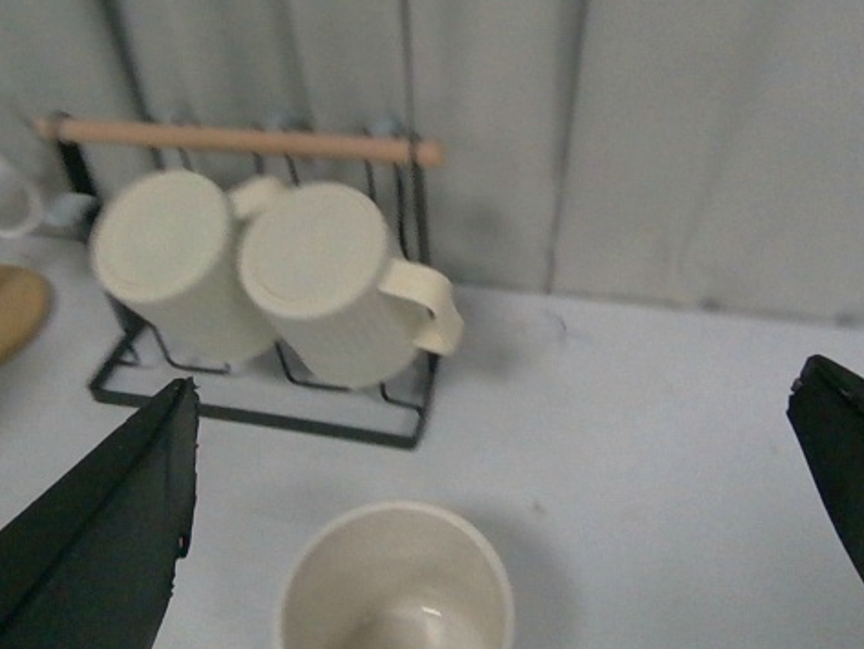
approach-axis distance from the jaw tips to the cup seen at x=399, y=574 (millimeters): 146
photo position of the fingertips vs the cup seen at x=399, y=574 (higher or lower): higher
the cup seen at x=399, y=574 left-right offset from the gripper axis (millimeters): 12 to the left
